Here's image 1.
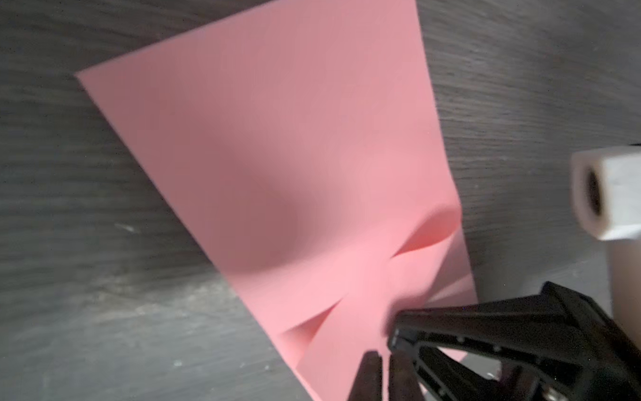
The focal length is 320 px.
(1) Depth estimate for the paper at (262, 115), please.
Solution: 104mm.
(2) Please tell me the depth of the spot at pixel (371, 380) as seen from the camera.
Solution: 79mm.
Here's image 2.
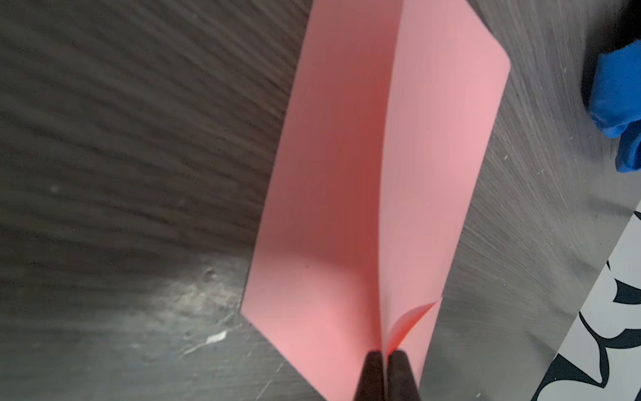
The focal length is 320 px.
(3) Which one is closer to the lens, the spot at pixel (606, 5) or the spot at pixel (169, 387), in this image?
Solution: The spot at pixel (169, 387).
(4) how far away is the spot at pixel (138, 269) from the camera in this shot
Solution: 86mm.
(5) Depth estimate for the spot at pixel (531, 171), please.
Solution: 186mm.
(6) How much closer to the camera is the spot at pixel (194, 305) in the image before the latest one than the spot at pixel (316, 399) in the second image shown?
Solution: 31mm.
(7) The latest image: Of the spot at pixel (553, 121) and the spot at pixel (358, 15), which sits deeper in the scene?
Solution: The spot at pixel (553, 121).
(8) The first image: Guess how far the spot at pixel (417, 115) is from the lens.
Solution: 121mm.
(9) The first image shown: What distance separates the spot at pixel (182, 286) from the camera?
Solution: 114mm.
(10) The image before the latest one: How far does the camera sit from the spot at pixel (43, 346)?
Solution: 107mm.
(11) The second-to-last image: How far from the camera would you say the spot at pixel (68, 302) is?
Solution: 105mm.
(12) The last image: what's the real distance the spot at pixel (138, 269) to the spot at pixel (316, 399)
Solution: 102mm.
